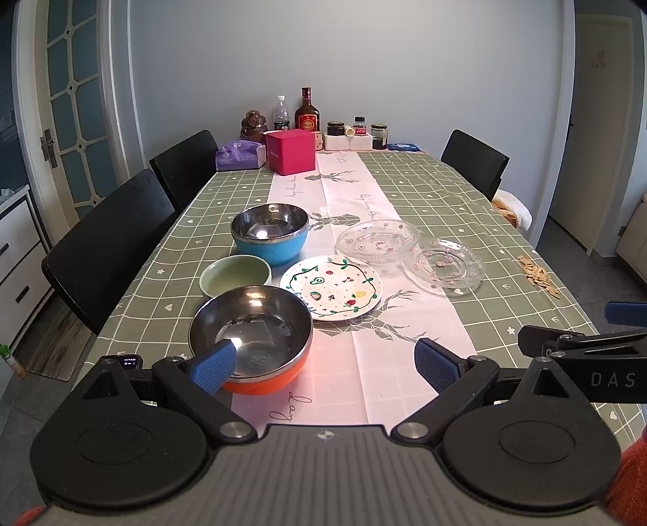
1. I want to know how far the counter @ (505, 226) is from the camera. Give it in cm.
60.8 centimeters
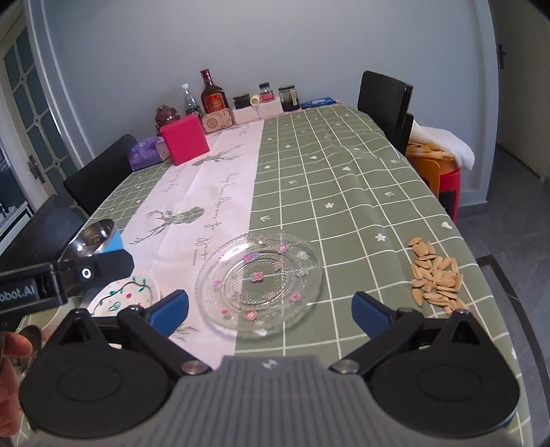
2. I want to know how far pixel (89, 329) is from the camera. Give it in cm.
6.3 centimeters
